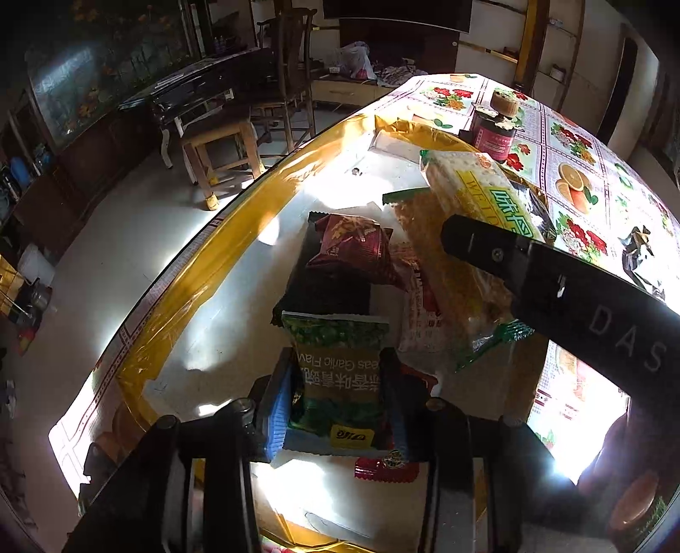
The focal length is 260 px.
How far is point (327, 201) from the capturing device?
204mm

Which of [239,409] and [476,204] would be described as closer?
[239,409]

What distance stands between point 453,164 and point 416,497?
180mm

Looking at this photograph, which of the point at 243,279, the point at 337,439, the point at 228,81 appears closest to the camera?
the point at 337,439

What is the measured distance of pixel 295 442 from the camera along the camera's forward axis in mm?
100

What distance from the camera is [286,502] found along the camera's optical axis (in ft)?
0.34

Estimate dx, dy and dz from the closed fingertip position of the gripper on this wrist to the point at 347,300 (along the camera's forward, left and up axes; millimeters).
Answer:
(14, -5, 27)

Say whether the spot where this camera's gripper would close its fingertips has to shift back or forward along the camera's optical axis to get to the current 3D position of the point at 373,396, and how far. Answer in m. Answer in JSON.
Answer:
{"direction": "back", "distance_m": 0.025}

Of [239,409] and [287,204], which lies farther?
[287,204]

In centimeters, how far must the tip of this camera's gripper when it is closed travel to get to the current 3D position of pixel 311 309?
2.8

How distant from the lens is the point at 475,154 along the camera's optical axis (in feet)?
0.41

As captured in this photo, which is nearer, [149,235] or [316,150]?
[316,150]

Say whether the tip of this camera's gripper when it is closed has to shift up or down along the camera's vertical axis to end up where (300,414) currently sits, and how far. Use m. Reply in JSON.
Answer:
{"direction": "down", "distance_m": 0.021}

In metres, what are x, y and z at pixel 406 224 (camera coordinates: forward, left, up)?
(0.138, -0.037, 0.034)

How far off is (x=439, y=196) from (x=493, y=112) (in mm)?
224

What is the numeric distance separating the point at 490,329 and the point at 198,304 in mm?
154

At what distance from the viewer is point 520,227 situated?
0.10 m

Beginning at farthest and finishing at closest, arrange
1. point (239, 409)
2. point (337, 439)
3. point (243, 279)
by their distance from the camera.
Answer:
1. point (243, 279)
2. point (337, 439)
3. point (239, 409)

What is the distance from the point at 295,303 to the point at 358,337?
0.04 meters

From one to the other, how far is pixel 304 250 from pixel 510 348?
0.497ft

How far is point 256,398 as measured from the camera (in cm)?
8.4

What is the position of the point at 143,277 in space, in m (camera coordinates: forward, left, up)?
(1.130, 1.066, 0.050)

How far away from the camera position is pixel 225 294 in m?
0.15

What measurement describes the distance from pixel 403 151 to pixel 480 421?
9.47 inches

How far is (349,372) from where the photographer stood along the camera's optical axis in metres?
0.11

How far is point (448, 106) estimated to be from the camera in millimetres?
336

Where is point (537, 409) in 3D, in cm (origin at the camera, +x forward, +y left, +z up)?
(12.1, -13.1, -8.1)
